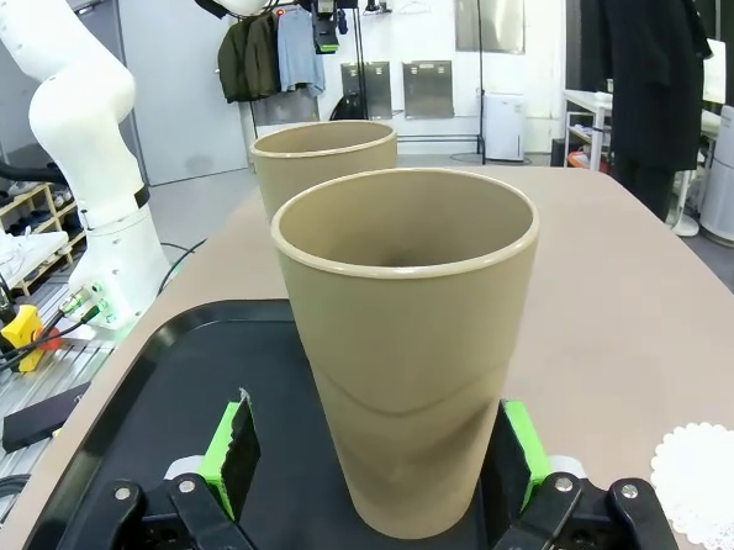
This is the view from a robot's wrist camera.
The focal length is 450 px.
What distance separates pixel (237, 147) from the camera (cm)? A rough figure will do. 387 cm.
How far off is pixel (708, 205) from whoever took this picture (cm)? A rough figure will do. 222 cm.
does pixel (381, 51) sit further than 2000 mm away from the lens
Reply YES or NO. YES.
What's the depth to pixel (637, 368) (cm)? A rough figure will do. 28 cm.
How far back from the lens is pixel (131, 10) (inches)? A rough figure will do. 125 in.
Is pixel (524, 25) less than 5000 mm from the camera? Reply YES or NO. YES.
